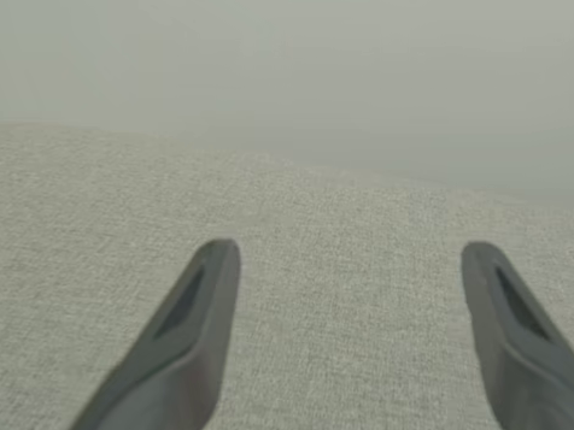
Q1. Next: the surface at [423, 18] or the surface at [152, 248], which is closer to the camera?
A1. The surface at [152, 248] is closer to the camera.

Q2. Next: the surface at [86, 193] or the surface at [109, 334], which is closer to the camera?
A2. The surface at [109, 334] is closer to the camera.

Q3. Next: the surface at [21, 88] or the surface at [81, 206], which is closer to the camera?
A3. The surface at [81, 206] is closer to the camera.

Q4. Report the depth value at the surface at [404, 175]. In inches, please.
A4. 26.9 inches from the camera.

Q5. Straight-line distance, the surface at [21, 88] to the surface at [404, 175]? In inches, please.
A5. Best guess: 18.5 inches.

